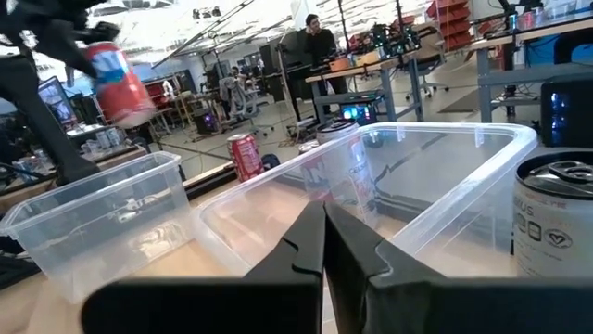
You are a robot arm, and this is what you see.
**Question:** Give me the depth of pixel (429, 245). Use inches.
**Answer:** 6.6 in

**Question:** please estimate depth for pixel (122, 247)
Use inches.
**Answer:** 18.9 in

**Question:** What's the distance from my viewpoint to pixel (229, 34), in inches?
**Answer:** 213.7 in

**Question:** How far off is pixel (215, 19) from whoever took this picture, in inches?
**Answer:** 210.8 in

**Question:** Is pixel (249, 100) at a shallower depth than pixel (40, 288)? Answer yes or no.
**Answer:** No

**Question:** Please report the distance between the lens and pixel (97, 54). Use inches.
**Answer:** 17.0 in

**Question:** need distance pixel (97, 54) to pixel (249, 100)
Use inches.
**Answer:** 202.4 in

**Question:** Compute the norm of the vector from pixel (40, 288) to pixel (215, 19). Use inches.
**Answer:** 224.7 in

